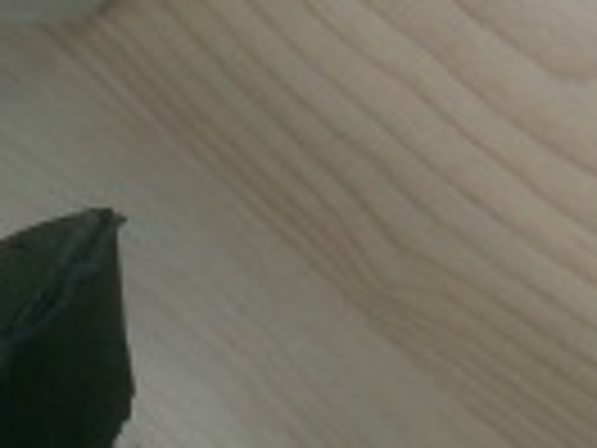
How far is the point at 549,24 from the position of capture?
216 mm

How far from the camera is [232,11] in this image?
0.23m

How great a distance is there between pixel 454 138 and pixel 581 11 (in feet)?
0.13

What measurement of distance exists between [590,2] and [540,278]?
0.209 ft

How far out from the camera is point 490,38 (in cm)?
21.8

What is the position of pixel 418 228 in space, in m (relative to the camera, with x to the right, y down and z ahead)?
(0.028, 0.001, 0.228)

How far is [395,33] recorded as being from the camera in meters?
0.22

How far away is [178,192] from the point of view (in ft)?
0.78

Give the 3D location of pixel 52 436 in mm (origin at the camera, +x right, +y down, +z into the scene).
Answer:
(-20, 17, 82)

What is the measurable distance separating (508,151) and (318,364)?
0.07 metres

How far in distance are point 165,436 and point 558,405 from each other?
0.10 m

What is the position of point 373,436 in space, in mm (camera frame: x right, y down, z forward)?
(19, 52, 239)

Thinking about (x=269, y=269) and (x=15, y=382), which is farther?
(x=269, y=269)

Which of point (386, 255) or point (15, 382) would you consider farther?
point (386, 255)

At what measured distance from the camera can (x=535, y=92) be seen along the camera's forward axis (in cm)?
21.9

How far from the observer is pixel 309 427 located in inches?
9.48

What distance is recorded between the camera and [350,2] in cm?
22.2

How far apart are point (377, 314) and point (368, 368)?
0.045ft

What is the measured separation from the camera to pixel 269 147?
0.23 metres

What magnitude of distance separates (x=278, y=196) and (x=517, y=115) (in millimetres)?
59
